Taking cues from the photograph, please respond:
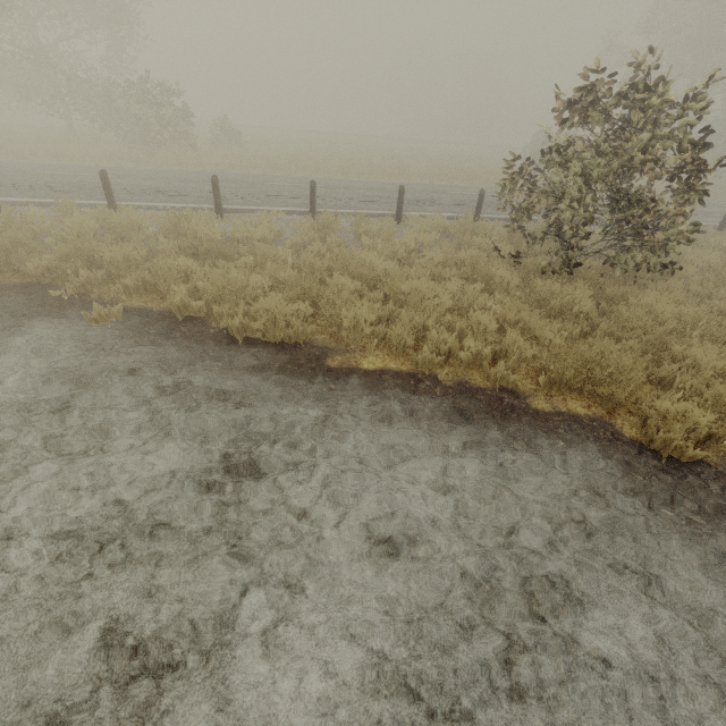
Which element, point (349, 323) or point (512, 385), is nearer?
point (512, 385)

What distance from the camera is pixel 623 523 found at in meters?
3.30

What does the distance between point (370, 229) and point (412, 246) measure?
1671 mm

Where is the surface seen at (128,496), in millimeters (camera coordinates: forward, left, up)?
(3234, 2087, -1188)

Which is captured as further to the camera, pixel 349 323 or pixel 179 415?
pixel 349 323

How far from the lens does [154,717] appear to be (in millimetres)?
2115

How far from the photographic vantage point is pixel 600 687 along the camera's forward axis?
7.72ft

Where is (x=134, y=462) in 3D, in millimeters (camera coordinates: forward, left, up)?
(3518, 2215, -962)

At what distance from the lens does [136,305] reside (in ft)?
19.4

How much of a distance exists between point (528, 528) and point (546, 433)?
4.31 feet

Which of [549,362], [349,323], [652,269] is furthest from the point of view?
[652,269]

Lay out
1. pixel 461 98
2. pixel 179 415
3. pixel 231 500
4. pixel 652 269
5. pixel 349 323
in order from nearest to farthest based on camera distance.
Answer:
pixel 231 500, pixel 179 415, pixel 349 323, pixel 652 269, pixel 461 98

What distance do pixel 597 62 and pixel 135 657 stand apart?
8.39 meters

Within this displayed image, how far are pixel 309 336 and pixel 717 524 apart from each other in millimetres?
4951

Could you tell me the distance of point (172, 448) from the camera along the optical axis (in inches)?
145

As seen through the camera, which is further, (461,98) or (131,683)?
(461,98)

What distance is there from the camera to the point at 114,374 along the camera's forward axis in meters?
4.52

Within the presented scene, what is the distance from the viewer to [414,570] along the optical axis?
2.87 metres

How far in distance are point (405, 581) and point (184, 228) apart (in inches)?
300

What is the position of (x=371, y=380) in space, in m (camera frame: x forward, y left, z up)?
(4.74, -0.11, -0.23)

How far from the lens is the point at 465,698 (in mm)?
2277

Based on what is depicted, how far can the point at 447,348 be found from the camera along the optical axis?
5.04 m

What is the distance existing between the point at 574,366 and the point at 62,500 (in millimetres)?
5547
